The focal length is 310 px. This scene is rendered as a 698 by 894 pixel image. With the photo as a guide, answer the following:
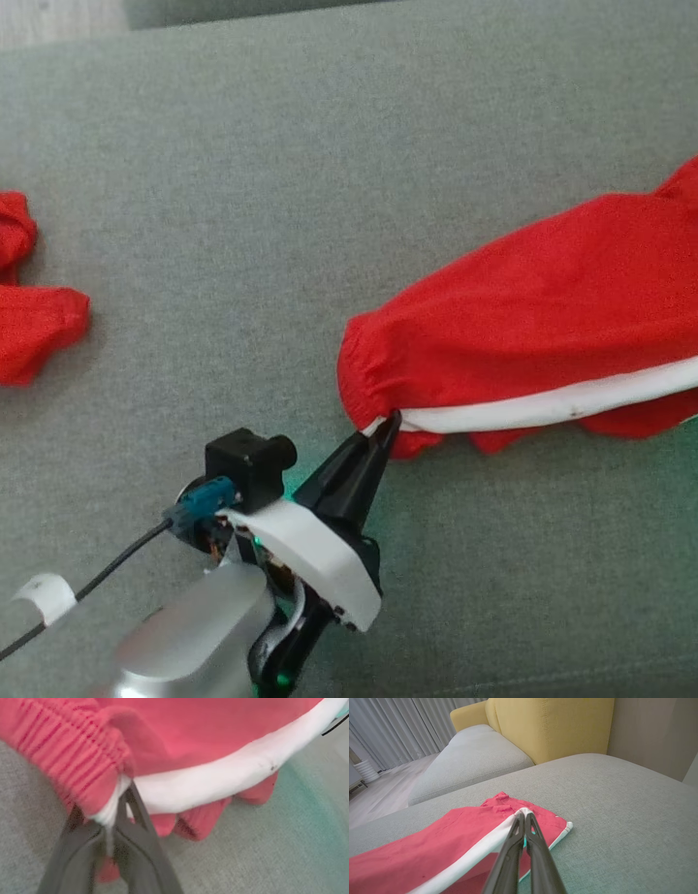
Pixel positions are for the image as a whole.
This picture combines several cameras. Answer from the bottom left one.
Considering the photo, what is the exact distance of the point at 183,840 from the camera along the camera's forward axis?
177 mm

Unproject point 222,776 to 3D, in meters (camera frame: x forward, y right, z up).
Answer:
(0.157, 0.022, 0.010)

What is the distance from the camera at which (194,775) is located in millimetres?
147

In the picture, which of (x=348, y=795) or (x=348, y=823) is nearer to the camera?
(x=348, y=823)

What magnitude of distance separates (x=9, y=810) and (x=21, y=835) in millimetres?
11

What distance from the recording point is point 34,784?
128 millimetres

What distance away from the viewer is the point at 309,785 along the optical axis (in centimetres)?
37.3

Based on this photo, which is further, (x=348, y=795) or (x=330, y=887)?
(x=348, y=795)

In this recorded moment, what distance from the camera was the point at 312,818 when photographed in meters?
0.32

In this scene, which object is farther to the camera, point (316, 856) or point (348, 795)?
point (348, 795)

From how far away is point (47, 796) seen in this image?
0.13 m

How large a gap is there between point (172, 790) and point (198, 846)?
5.9 centimetres

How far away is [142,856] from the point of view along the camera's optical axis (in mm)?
76

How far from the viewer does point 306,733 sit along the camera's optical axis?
219mm

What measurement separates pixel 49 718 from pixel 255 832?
183 mm

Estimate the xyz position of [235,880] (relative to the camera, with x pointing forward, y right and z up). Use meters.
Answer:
(0.192, 0.033, -0.047)

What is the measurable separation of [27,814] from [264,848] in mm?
165
